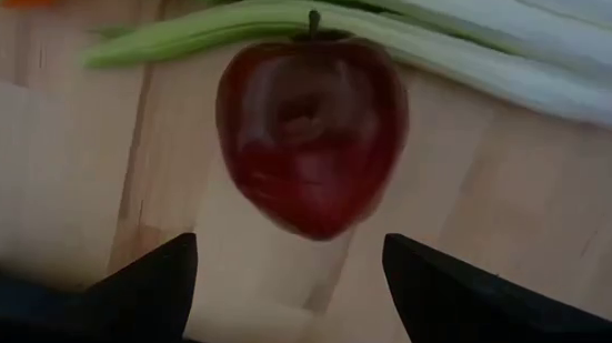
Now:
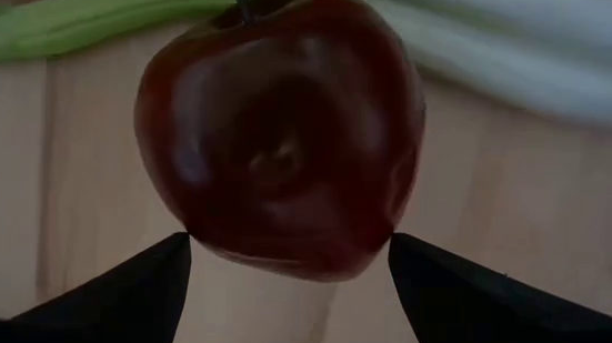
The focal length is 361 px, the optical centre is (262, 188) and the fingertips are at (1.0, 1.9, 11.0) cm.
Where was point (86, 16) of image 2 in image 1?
[186, 34]
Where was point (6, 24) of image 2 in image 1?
[130, 40]
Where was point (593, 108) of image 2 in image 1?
[577, 109]
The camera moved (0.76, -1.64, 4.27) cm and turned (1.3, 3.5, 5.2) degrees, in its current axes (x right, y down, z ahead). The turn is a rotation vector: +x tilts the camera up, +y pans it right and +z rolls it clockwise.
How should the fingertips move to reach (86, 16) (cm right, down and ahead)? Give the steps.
Match in image 1: (186, 34)
Lens distortion: small
Corrected for the turn = (186, 34) rotated by (-1.3, -3.5, -5.2) degrees = (150, 50)
Shift in x = 150 - 86 = 64 px
Pixels from centre = 150 - 262 = -112 px
Depth = (focal length × move right - pixels from centre × move ahead) / shift = (361 × 0.76 - (-112) × 4.27) / 64 = (274.36 - (-478.24)) / 64 = 752.6 / 64 = 11.8 cm
Right of the camera = (x - centre x) × depth / focal length = (86 - 262) × 11.8 / 361 = -5.8 cm
Down from the camera = (y - centre y) × depth / focal length = (16 - 188) × 11.8 / 361 = -5.6 cm
Offset = (right, down, depth) - fingertips = (-5.8, -5.6, 11.8) - (1.0, 1.9, 11.0) = (-6.8, -7.5, 0.8) cm
If I closed now, would that point be between the fingertips? no
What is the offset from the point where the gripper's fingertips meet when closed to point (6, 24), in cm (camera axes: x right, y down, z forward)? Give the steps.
Match in image 1: (130, 40)
Lens distortion: small
Corrected for the turn = (130, 40) rotated by (-1.3, -3.5, -5.2) degrees = (93, 60)
Shift in x = 93 - 6 = 87 px
Pixels from centre = 93 - 262 = -169 px
Depth = (focal length × move right - pixels from centre × move ahead) / shift = (361 × 0.76 - (-169) × 4.27) / 87 = (274.36 - (-721.63)) / 87 = 995.99 / 87 = 11.4 cm
Right of the camera ≈ -8.2 cm
Down from the camera ≈ -5.3 cm
Offset = (right, down, depth) - fingertips = (-8.2, -5.3, 11.4) - (1.0, 1.9, 11.0) = (-9.2, -7.2, 0.4) cm
If I closed now, would that point be between the fingertips? no
